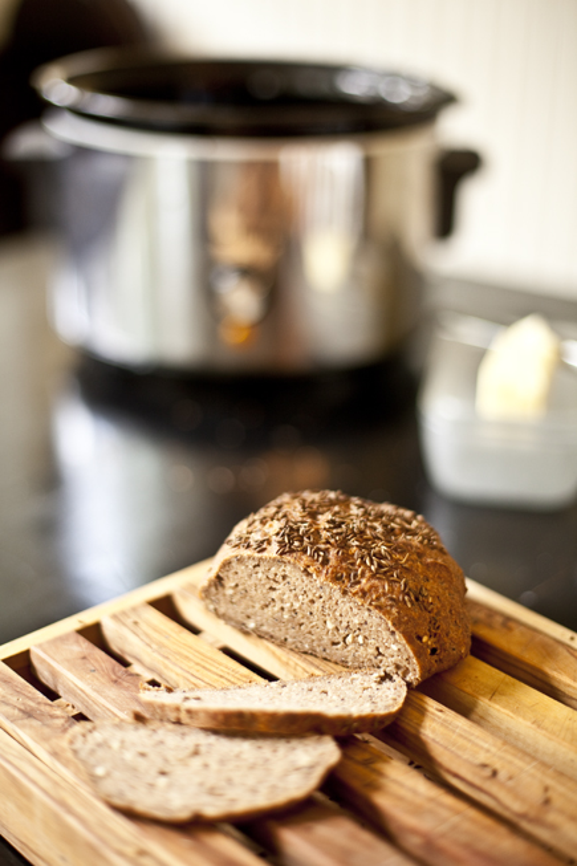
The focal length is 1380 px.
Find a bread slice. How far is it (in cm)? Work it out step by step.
Position in the image: (198, 769)
Edge pixels: (76, 759), (325, 775)
Apparent size = sqrt((325 - 76)^2 + (775 - 759)^2) = 250 px
True size ≈ 11.8 cm
Distance = focal length * true size / apparent size = 1380 * 11.8 / 250 = 65.1 cm
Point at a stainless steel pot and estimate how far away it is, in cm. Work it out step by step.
Position in the image: (239, 211)
Edge pixels: (64, 203), (434, 219)
Apparent size = sqrt((434 - 64)^2 + (219 - 203)^2) = 370 px
True size ≈ 26.3 cm
Distance = focal length * true size / apparent size = 1380 * 26.3 / 370 = 98.1 cm
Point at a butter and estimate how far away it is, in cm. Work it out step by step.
Position in the image: (517, 371)
Edge pixels: (495, 419), (543, 318)
Apparent size = sqrt((543 - 495)^2 + (419 - 318)^2) = 112 px
True size ≈ 7.3 cm
Distance = focal length * true size / apparent size = 1380 * 7.3 / 112 = 89.9 cm
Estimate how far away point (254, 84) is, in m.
1.126
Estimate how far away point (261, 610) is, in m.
0.750
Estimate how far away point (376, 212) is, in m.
0.981
